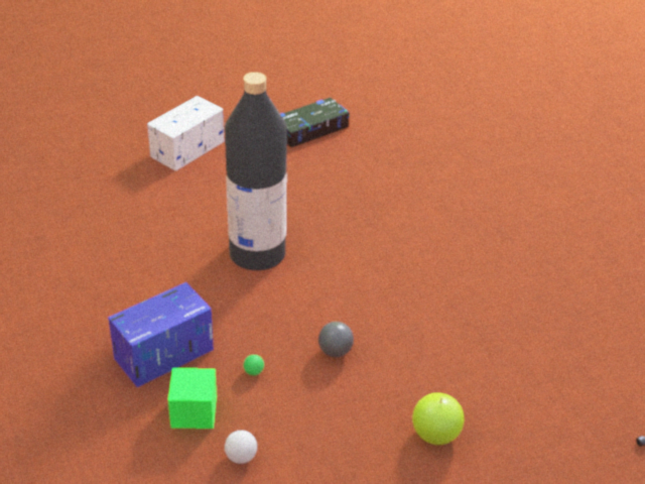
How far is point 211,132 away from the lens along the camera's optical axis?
1.757 m

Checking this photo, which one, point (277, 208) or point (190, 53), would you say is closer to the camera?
point (277, 208)

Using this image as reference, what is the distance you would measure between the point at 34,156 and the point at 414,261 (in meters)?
0.689

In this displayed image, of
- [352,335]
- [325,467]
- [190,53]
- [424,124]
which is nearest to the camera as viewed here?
[325,467]

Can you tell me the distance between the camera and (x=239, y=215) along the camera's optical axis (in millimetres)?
1477

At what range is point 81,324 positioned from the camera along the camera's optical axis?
143.9 centimetres

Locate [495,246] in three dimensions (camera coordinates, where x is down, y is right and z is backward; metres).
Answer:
(0.007, 0.274, -1.599)

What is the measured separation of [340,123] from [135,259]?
48.6 cm

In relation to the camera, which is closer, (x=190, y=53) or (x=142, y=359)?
(x=142, y=359)

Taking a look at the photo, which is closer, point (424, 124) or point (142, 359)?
point (142, 359)

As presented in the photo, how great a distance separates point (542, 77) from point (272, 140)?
81.4cm

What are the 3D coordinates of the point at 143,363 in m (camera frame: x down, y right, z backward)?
(0.160, -0.236, -1.332)

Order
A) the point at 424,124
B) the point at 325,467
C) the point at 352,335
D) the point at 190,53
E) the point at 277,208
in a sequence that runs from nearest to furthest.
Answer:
the point at 325,467
the point at 352,335
the point at 277,208
the point at 424,124
the point at 190,53

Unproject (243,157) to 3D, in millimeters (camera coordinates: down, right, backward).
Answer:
(-117, -110, -1406)

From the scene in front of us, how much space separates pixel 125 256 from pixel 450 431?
0.589 meters

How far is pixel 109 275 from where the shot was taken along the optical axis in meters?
1.519

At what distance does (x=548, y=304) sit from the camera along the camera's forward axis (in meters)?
1.501

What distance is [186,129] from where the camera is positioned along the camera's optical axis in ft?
5.585

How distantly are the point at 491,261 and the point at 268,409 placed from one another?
1.488 ft

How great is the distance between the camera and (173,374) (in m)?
1.298

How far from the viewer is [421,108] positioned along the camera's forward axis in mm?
1903

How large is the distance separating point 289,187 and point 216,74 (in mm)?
392

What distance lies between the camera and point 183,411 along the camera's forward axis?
1.280m
